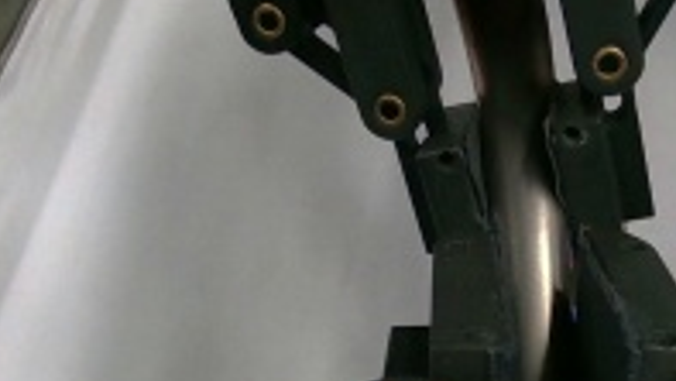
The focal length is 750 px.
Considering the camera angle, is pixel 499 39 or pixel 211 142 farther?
pixel 211 142

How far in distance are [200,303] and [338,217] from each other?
41mm

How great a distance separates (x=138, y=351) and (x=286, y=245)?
1.73 inches

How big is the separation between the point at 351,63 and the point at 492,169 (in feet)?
0.078

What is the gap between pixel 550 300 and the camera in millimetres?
91

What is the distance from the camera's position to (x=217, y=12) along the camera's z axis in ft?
0.827

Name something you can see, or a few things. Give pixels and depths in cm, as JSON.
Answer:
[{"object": "shiny metal utensil handle", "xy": [502, 18], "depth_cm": 10.7}]

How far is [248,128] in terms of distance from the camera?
0.734 ft

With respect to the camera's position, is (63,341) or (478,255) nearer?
(478,255)

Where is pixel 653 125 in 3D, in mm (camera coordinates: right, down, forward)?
(88, -19, 197)

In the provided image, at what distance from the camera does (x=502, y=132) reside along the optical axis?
10.2 cm

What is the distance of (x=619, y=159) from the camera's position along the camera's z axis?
96mm

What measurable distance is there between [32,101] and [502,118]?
7.15 inches

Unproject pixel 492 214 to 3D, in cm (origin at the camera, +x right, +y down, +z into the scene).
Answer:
(2.1, 0.3, 10.0)

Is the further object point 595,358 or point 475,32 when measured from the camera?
point 475,32

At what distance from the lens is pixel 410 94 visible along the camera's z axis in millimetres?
97

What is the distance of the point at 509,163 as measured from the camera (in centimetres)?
10.1

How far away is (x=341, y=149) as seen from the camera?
21.3 centimetres
